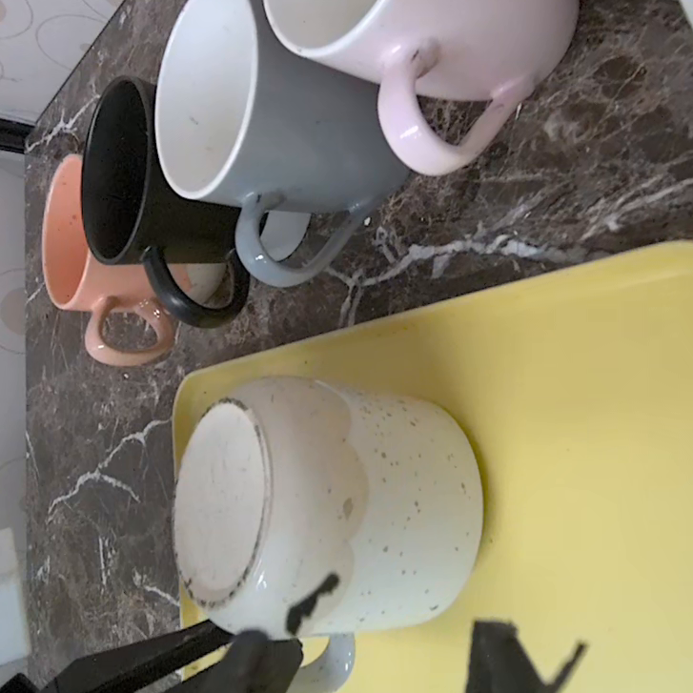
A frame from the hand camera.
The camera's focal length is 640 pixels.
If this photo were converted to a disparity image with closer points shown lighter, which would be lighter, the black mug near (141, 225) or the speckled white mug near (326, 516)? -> the speckled white mug
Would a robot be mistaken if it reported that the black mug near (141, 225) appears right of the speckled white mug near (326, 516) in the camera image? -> yes
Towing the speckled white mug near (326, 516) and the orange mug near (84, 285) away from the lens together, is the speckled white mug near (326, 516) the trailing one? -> yes
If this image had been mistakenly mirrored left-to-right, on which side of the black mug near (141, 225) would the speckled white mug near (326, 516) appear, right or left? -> left
